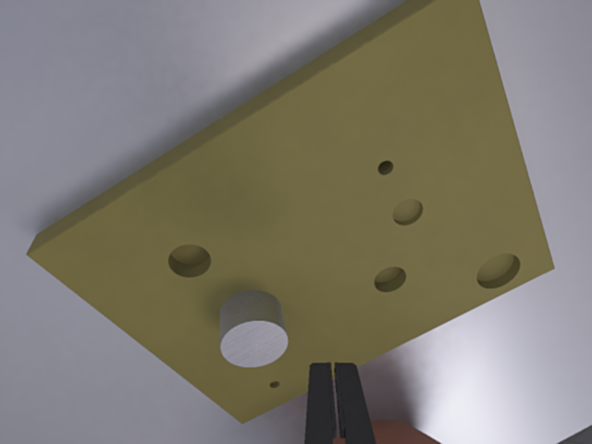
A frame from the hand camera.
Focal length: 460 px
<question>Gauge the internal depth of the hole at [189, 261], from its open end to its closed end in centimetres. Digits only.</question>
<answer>1</answer>
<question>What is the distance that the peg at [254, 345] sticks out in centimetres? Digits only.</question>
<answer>2</answer>
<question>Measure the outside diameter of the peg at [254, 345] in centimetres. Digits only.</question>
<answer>3</answer>
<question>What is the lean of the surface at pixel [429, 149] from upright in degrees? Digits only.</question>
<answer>90</answer>
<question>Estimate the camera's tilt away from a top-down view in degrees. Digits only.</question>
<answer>35</answer>
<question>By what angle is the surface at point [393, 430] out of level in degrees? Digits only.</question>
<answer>54</answer>
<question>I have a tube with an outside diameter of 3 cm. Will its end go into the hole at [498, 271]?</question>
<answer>No.</answer>
